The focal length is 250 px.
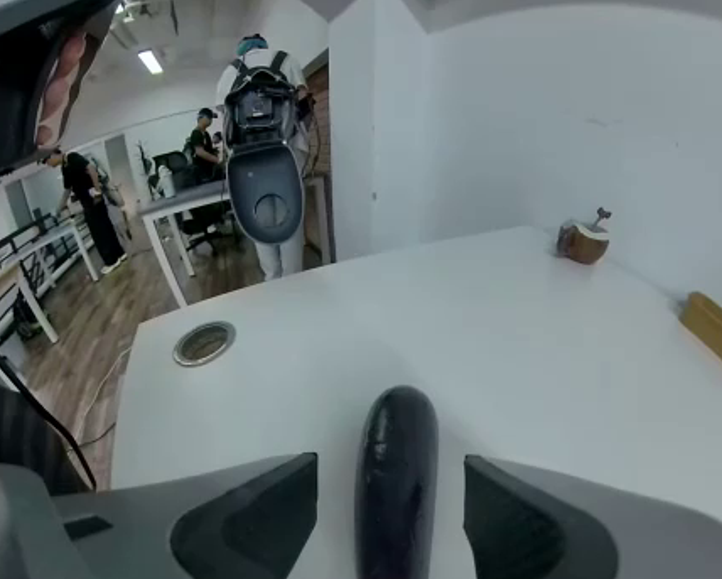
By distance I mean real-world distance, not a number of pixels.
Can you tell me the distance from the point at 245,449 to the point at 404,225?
1.001 m

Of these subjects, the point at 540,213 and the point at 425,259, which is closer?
the point at 425,259

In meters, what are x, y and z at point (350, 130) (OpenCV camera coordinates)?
(-0.053, -0.648, 0.983)

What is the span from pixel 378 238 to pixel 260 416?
3.027 feet

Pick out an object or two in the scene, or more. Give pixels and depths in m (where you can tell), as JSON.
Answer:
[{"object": "dark purple eggplant", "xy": [397, 512]}, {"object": "round metal grommet", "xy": [203, 341], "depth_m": 0.244}]

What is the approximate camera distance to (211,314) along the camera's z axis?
0.286 m

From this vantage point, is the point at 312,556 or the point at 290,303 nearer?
the point at 312,556

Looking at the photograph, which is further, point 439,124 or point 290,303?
point 439,124

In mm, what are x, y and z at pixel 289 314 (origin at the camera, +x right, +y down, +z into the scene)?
(-81, 27, 281)

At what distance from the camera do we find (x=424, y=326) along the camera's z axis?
0.258 metres

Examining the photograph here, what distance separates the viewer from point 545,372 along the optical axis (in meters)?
0.196

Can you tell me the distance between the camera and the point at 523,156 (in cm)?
57.3

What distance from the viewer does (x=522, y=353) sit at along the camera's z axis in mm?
218

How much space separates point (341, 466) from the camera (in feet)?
0.460

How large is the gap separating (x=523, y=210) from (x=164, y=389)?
81.8cm

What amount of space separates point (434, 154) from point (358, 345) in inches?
34.43

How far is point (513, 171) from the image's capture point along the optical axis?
614mm

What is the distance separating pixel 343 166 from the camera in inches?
43.91
